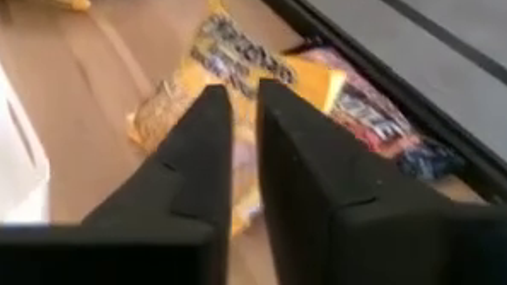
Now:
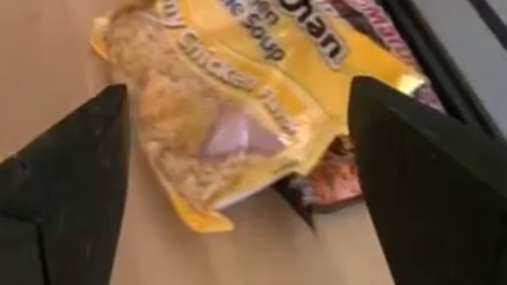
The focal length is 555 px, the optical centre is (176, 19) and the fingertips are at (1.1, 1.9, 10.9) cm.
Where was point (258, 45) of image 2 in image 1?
[240, 93]
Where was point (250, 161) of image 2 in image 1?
[246, 174]
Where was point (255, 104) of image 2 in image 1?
[245, 131]
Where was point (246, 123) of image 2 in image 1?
[243, 145]
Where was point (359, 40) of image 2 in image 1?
[303, 66]
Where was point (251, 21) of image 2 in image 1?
[232, 78]
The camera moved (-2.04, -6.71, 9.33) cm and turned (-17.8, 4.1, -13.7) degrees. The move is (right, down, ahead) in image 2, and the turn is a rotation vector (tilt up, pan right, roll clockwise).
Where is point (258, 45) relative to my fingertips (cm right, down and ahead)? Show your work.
Match in image 1: (240, 93)
Lens distortion: small
Corrected for the turn = (240, 93) rotated by (17.8, -4.1, 13.7) degrees = (202, -71)
Disparity in y = -71 - 45 = -116 px
Pixels from centre = -71 - 19 = -90 px
Depth = (focal length * move down - pixels from centre * move ahead) / disparity = (555 * (-6.71) - (-90) * 9.33) / (-116) = (-3724.05 - (-839.7)) / (-116) = -2884.35 / (-116) = 24.9 cm
Right of the camera = (x - centre x) * depth / focal length = (258 - 176) * 24.9 / 555 = 3.7 cm
Down from the camera = (y - centre y) * depth / focal length = (45 - 19) * 24.9 / 555 = 1.2 cm
Offset = (right, down, depth) - fingertips = (3.7, 1.2, 24.9) - (1.1, 1.9, 10.9) = (2.6, -0.7, 14.0) cm
Is that point where the fingertips would close? no
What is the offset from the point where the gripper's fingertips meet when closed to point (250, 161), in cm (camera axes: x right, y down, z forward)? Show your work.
Match in image 1: (246, 174)
Lens distortion: small
Corrected for the turn = (246, 174) rotated by (17.8, -4.1, 13.7) degrees = (187, 6)
Disparity in y = 6 - 161 = -155 px
Pixels from centre = 6 - 19 = -13 px
Depth = (focal length * move down - pixels from centre * move ahead) / disparity = (555 * (-6.71) - (-13) * 9.33) / (-155) = (-3724.05 - (-121.29)) / (-155) = -3602.76 / (-155) = 23.2 cm
Right of the camera = (x - centre x) * depth / focal length = (250 - 176) * 23.2 / 555 = 3.1 cm
Down from the camera = (y - centre y) * depth / focal length = (161 - 19) * 23.2 / 555 = 5.9 cm
Offset = (right, down, depth) - fingertips = (3.1, 5.9, 23.2) - (1.1, 1.9, 10.9) = (2.0, 4.0, 12.3) cm
Is that point where the fingertips would close? no
